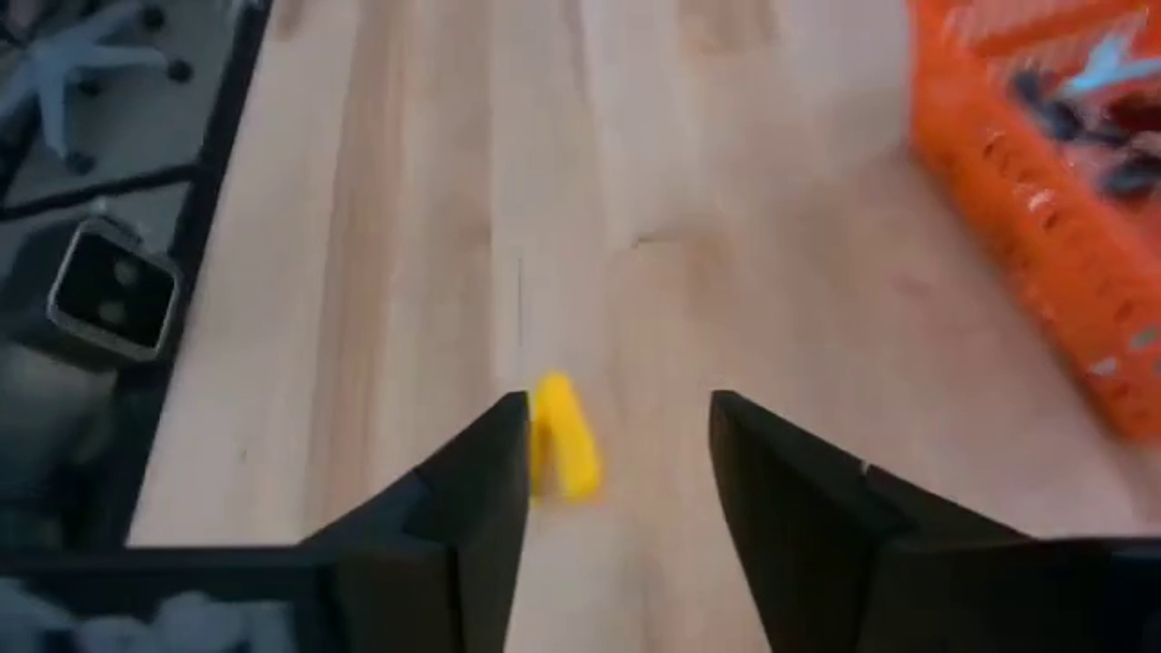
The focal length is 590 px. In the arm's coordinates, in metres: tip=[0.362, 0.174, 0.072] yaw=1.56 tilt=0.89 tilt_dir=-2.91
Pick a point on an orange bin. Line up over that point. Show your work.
Orange bin: at (1078, 254)
Going straight down, the gripper lands at: (685, 510)
Offset right in the image ≈ 0.107 m
Offset up in the image ≈ 0.051 m
Image right, in the arm's axes = (cos(yaw), sin(yaw)) = (cos(1.56), sin(1.56)) = (0.011, 1.000)
Image up, in the arm's axes = (-sin(yaw), cos(yaw)) = (-1.000, 0.011)
Move = offset right × image right + offset up × image up = 0.107 × (0.011, 1.000) + 0.051 × (-1.000, 0.011) = (-0.050, 0.108) m
New position = tip + move = (0.362, 0.174) + (-0.050, 0.108) = (0.312, 0.282) m
Length of the move = √((-0.050)² + 0.108²) = 0.119 m
Lined up to begin with (within 0.02 m)? 0.119 ≥ 0.02, so no
